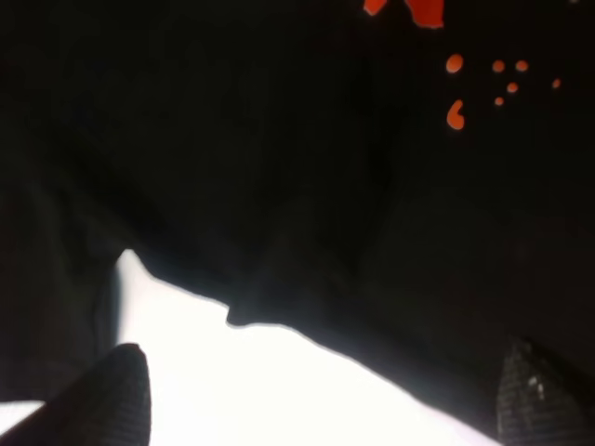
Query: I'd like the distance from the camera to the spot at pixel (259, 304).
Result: Estimated at 19.8 cm.
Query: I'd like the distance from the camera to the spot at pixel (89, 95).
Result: Estimated at 20.1 cm.
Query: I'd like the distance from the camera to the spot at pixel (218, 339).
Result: Estimated at 20.5 cm.
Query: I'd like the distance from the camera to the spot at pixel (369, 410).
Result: Estimated at 19.4 cm.
